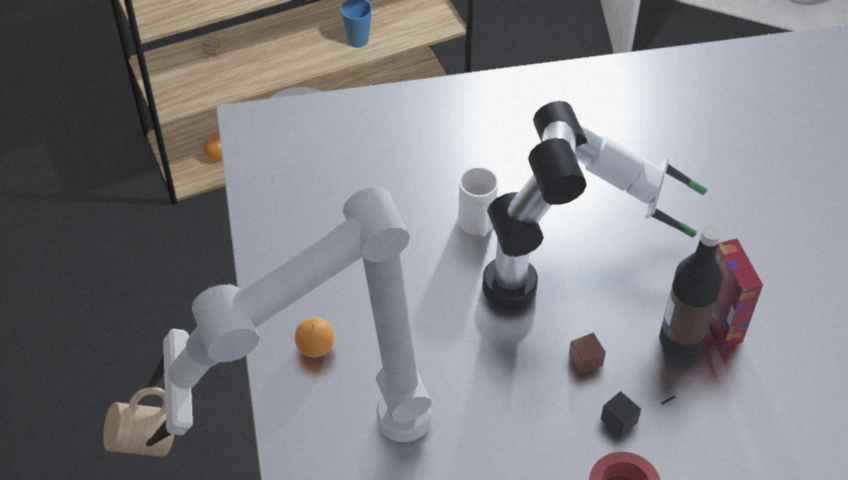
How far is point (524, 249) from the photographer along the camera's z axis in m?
2.224

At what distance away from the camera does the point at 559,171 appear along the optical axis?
2.101 metres

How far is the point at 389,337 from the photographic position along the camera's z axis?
1963 millimetres

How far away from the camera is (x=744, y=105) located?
2642mm

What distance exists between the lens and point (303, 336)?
2246 millimetres

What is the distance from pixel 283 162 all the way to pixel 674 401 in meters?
0.857

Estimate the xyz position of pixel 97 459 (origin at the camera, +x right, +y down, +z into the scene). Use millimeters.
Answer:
(-761, 512, 3142)

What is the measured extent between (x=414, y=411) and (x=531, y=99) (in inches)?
31.01

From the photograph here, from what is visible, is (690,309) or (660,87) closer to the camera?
(690,309)

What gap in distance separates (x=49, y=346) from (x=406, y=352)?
62.99 inches

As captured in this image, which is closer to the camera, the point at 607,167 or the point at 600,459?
the point at 600,459

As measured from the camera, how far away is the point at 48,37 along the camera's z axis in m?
3.981

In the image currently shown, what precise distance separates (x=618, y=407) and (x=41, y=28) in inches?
98.35

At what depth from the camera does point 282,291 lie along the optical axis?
172.2cm

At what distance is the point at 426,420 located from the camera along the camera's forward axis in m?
2.178

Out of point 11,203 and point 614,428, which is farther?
point 11,203

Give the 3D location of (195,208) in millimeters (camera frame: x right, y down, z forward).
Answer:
(-609, -84, 3593)
